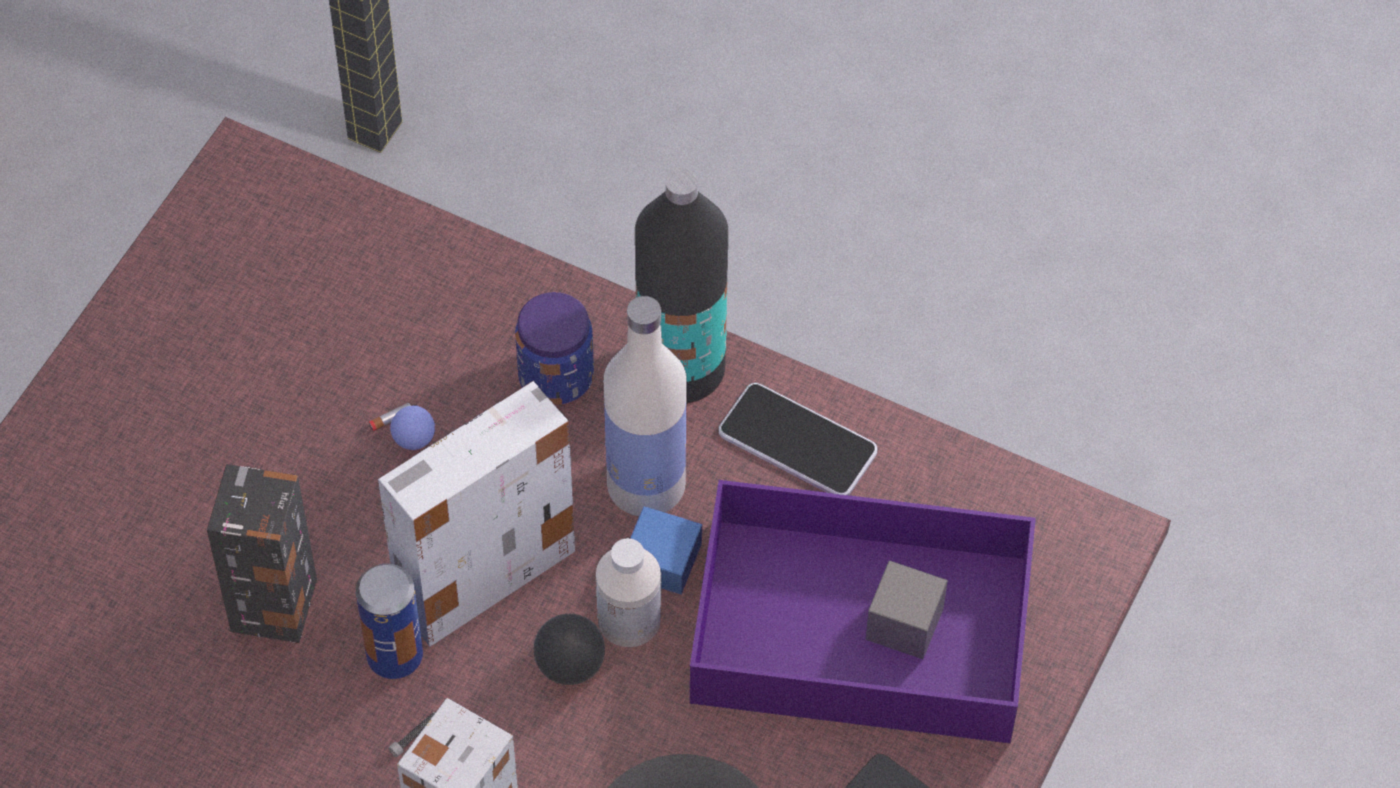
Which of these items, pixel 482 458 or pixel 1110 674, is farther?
pixel 1110 674

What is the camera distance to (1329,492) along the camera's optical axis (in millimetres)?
4333

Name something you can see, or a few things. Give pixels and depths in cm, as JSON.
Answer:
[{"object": "ball", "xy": [569, 649], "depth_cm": 306.1}]

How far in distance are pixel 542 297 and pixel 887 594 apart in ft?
1.48

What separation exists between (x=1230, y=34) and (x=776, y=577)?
184.0cm

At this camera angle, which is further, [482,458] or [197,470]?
[197,470]

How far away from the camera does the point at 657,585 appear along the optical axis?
120.88 inches

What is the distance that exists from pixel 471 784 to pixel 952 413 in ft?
5.52

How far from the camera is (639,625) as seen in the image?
310.2cm

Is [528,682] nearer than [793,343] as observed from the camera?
Yes

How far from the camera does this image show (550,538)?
3134 millimetres

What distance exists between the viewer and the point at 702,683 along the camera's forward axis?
120.67 inches

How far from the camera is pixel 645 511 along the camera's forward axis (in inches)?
124.71

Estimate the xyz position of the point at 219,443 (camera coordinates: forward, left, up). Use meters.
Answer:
(3.251, 0.469, -0.048)

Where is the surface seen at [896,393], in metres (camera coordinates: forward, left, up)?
(4.410, -0.260, 0.001)

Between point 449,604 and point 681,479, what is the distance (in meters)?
0.26

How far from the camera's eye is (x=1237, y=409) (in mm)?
4400

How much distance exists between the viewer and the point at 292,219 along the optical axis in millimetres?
3395
